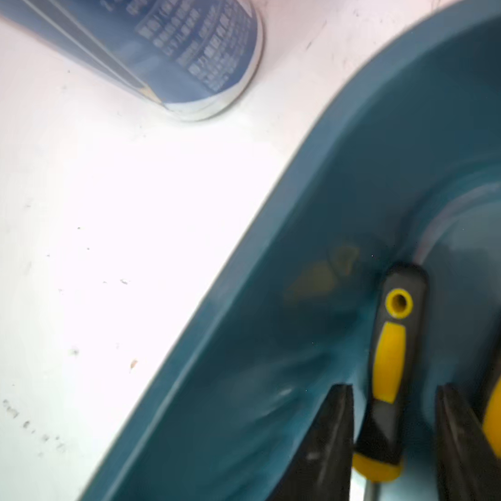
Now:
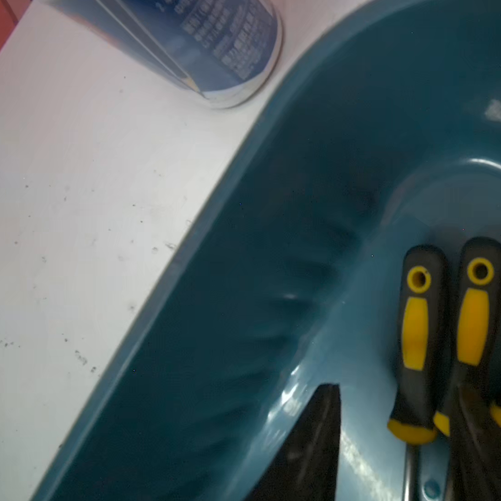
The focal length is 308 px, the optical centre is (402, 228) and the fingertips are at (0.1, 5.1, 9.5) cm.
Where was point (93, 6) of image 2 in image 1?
out of view
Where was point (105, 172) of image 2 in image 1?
[42, 186]
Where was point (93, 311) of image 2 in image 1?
[26, 354]
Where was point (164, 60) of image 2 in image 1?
[113, 67]
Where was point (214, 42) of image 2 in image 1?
[179, 49]
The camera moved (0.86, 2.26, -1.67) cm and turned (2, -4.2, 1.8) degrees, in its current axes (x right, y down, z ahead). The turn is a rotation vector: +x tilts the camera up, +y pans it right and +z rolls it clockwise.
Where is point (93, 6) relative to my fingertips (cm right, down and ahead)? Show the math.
Match in image 1: out of view, so can't triangulate
Depth ~ 11.1 cm
Right of the camera ~ -11.2 cm
Down from the camera ~ -7.5 cm
From the fingertips = (right, down, depth) - fingertips = (-11.2, -7.5, 11.1) - (0.1, 5.1, 9.5) = (-11.3, -12.6, 1.6) cm
Would the fingertips close on that exact spot? no
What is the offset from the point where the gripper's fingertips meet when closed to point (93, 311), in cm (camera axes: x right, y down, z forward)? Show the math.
Match in image 1: (26, 354)
Lens distortion: small
Corrected for the turn = (26, 354) rotated by (-2, 4.2, -1.8) degrees = (77, 367)
Disparity in y = 367 - 311 = 56 px
Pixels from centre = 367 - 228 = 139 px
Depth = (focal length * move down - pixels from centre * move ahead) / disparity = (308 * 2.26 - 139 * (-1.67)) / 56 = (696.08 - (-232.13)) / 56 = 928.21 / 56 = 16.6 cm
Right of the camera ~ -16.7 cm
Down from the camera ~ 4.2 cm
From the fingertips = (right, down, depth) - fingertips = (-16.7, 4.2, 16.6) - (0.1, 5.1, 9.5) = (-16.8, -0.9, 7.1) cm
Would the fingertips close on that exact spot? no
